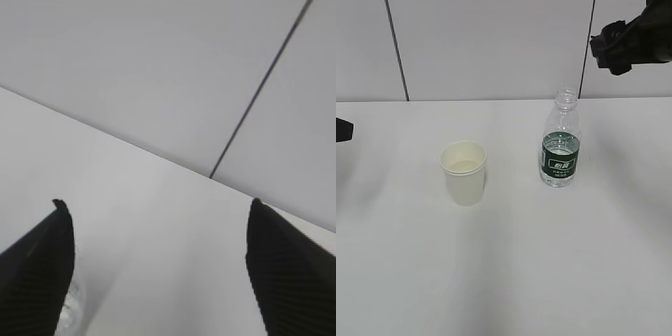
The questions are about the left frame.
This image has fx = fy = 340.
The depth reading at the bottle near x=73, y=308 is three hundred thirty-six millimetres.
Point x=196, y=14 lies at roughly three hundred thirty-six millimetres from the camera.
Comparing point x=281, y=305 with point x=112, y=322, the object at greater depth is point x=112, y=322.
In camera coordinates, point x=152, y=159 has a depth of four hundred seventy-eight millimetres.
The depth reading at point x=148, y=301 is three hundred fifty-five millimetres.
